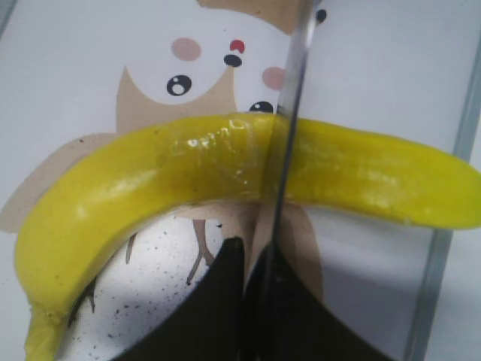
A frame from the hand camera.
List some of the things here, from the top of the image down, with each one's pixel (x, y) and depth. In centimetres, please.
white fox-print tray: [76, 77], 15.4 cm
yellow banana: [141, 176], 11.7 cm

